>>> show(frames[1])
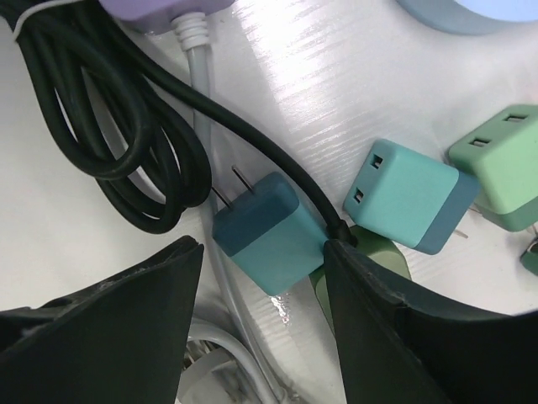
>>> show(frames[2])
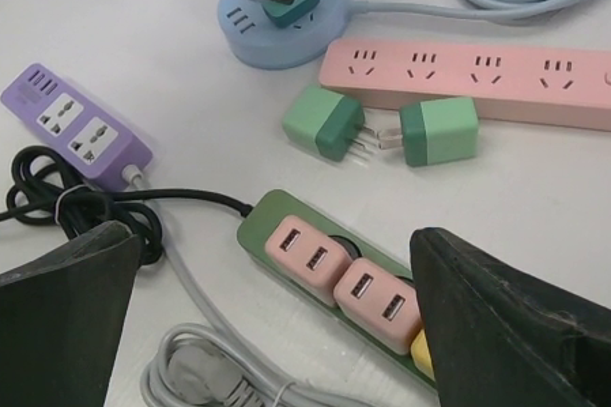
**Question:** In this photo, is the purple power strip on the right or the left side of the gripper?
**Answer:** left

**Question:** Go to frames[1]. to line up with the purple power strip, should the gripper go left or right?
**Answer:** left

